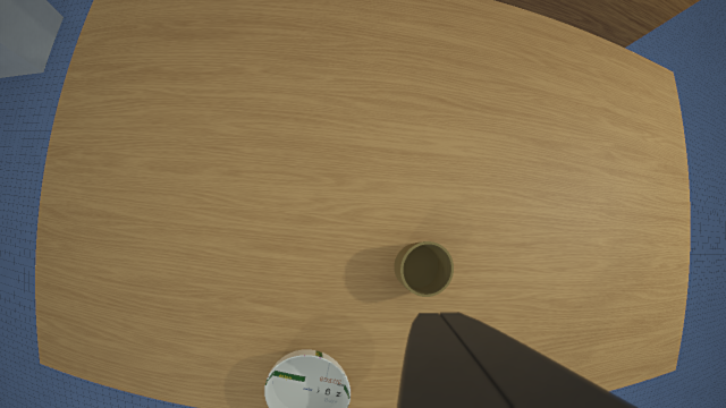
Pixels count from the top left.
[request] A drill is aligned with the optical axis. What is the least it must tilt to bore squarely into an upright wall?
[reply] 81°
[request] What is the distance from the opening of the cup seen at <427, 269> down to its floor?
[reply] 0.038 m
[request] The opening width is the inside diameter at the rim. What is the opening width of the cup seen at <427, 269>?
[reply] 0.052 m
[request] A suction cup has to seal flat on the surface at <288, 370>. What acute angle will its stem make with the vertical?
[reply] 0°
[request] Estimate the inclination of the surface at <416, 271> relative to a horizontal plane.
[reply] 0°
